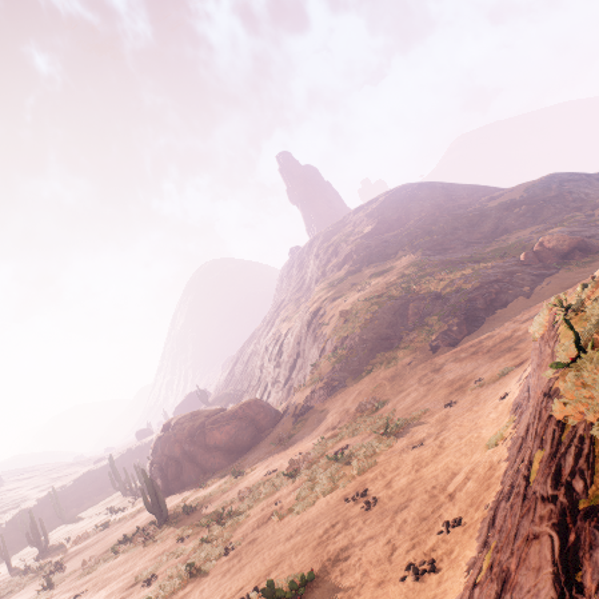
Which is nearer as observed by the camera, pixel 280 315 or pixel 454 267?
pixel 454 267

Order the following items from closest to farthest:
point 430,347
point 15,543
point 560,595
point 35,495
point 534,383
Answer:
point 560,595
point 534,383
point 430,347
point 15,543
point 35,495

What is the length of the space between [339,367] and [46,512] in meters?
54.6

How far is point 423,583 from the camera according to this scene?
8214 mm

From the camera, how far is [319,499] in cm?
1523

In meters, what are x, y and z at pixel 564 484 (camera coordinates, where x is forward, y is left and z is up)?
(4.58, -2.47, -1.72)

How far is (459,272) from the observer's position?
1610 inches

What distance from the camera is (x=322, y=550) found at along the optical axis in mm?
11470

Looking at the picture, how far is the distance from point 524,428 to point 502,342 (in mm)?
16314

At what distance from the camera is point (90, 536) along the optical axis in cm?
3289

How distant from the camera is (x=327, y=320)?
47132 millimetres

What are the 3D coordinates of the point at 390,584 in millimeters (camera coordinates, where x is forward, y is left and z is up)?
(8708, -1587, -5208)

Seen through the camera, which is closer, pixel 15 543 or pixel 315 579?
pixel 315 579

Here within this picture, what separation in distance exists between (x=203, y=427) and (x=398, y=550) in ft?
87.4

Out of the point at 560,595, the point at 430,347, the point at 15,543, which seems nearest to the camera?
the point at 560,595

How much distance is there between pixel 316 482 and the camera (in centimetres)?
1732

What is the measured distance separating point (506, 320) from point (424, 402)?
13240 mm

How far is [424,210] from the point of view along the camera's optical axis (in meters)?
69.8

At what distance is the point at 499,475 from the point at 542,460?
15.3 ft

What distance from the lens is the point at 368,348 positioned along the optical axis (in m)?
35.2

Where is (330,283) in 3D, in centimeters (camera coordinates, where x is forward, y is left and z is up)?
(6246, -406, 253)

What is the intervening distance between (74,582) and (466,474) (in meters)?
20.4

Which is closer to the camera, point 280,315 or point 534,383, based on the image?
point 534,383
